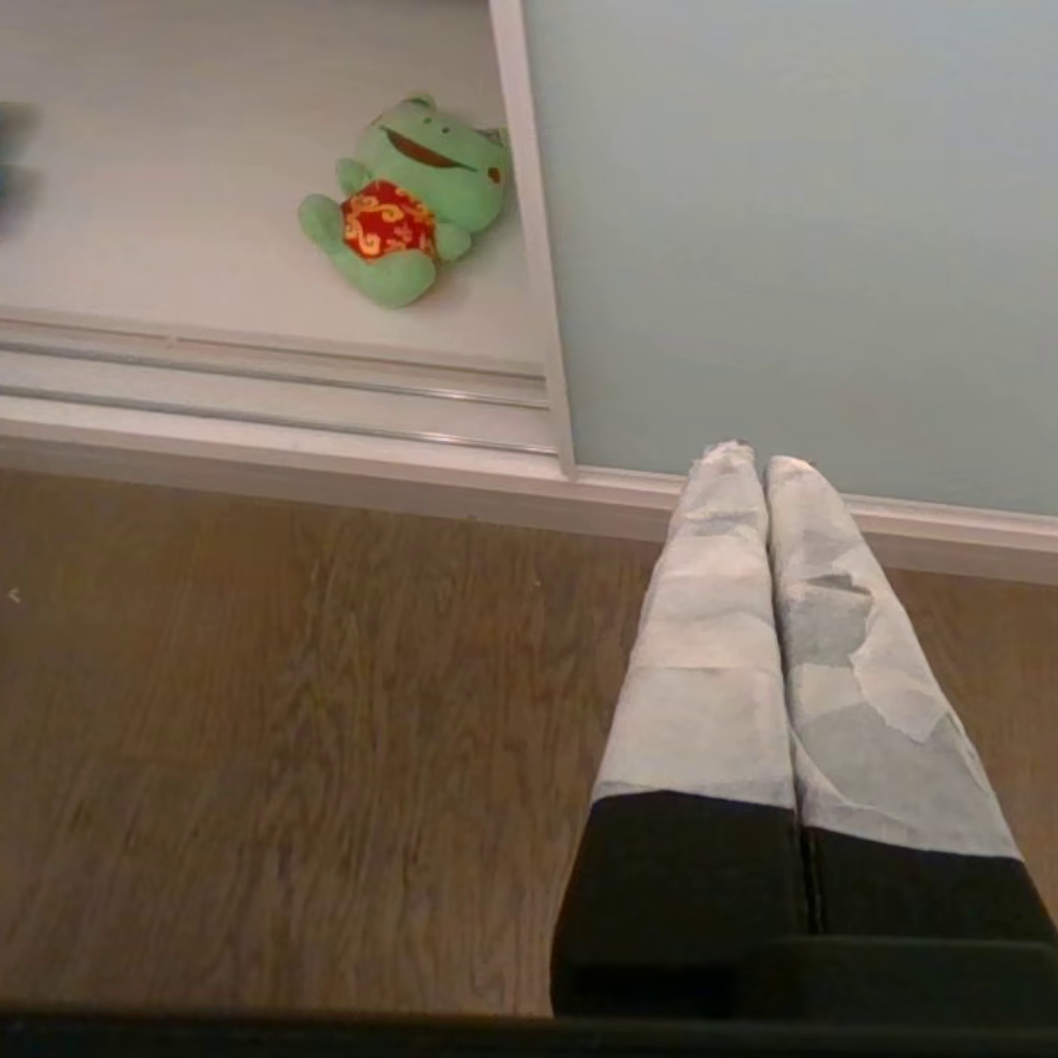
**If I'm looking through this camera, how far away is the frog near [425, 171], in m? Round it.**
0.72 m

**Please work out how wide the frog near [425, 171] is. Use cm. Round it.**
16 cm

